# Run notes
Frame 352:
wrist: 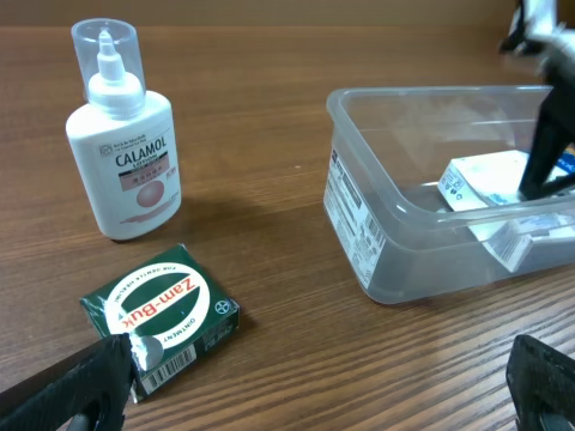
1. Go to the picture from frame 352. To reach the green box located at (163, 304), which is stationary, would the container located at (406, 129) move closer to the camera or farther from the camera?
closer
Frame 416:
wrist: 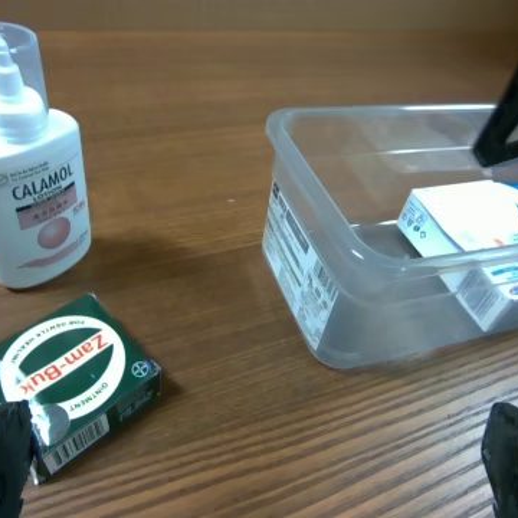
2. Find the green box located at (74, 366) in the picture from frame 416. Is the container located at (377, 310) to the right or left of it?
right
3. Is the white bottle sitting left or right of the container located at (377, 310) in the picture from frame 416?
left
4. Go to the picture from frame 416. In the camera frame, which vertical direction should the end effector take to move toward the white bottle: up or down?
up
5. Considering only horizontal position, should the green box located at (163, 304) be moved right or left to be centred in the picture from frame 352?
right
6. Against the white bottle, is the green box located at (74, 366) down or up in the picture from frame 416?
down
